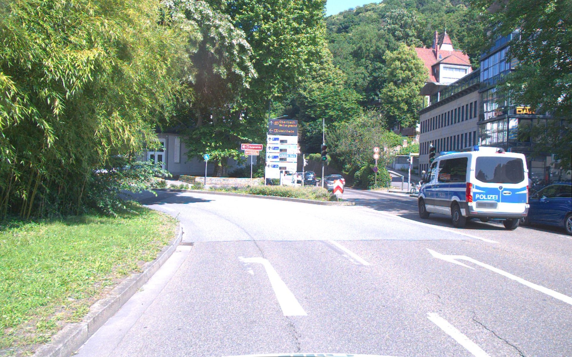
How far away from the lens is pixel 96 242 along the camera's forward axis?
28.8 feet

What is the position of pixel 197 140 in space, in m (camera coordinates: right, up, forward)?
(-10.58, 3.83, 54.88)

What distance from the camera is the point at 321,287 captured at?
6.53m

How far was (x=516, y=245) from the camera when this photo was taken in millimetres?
10719

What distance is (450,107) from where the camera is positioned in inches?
2523

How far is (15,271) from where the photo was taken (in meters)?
6.23

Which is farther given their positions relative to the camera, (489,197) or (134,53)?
(489,197)

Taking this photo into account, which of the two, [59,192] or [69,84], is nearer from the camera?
[69,84]

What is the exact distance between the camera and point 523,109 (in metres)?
21.2

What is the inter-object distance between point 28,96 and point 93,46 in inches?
76.9

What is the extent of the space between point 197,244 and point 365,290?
16.9 feet

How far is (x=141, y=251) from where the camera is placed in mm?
8330

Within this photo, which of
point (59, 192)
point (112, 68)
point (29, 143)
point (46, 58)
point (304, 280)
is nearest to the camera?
point (304, 280)

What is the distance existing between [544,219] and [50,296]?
15.4m

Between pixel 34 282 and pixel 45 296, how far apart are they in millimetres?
675

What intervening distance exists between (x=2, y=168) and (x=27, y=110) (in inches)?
46.4

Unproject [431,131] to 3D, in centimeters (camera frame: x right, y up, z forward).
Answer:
(2127, 635, 7250)

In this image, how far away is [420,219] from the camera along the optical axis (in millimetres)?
17632

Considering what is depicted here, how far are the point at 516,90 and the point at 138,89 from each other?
13943mm

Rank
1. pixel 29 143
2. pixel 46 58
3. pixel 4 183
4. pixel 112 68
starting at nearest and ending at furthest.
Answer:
pixel 46 58 → pixel 4 183 → pixel 29 143 → pixel 112 68

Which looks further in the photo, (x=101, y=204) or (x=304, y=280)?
(x=101, y=204)

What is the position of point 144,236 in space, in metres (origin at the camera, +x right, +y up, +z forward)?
(-2.97, -1.18, 9.73)

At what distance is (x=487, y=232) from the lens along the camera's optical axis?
1361 centimetres
